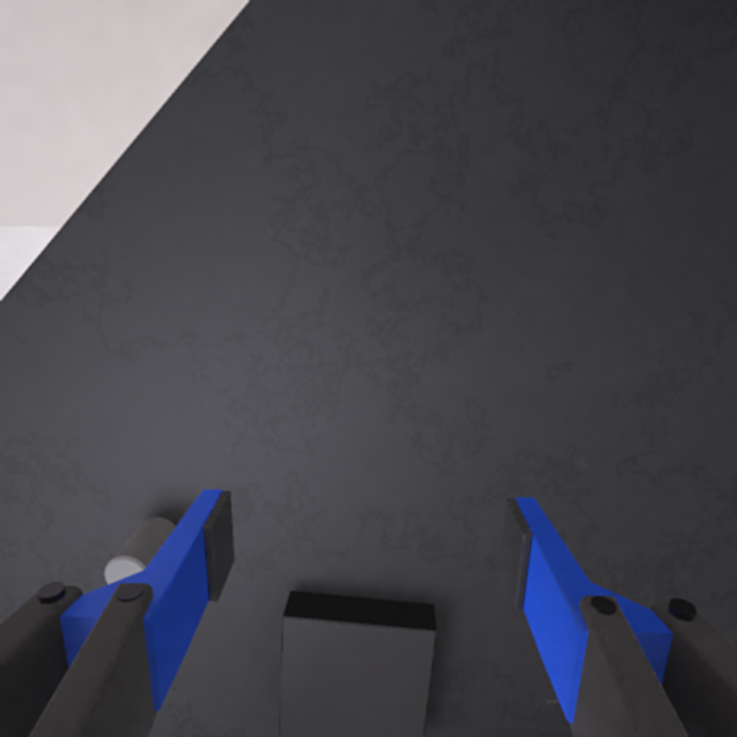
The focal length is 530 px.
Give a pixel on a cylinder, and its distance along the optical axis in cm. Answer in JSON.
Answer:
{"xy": [138, 549], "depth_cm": 26.4}

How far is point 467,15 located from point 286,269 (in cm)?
13.5

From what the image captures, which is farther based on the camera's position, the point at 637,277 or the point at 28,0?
the point at 28,0

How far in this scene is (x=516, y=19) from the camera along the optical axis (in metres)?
0.23

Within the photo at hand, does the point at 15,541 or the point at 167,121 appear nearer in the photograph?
the point at 167,121

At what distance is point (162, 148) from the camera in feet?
0.80

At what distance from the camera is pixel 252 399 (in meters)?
0.27

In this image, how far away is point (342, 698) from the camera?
0.951ft

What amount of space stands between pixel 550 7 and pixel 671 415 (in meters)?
0.20

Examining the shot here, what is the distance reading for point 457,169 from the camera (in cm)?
24.1

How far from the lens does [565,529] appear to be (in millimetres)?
282

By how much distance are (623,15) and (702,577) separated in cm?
27.7

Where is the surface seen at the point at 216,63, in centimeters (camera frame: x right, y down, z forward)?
(-6.7, -13.5, 23.5)

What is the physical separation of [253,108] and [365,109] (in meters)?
0.05

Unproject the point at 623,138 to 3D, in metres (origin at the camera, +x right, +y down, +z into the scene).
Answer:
(0.112, -0.101, 0.234)

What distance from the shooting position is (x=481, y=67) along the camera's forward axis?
0.754 ft

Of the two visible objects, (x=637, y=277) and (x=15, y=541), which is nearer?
(x=637, y=277)

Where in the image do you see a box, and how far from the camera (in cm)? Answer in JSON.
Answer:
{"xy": [355, 666], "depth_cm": 28.4}

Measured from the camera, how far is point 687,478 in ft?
0.89
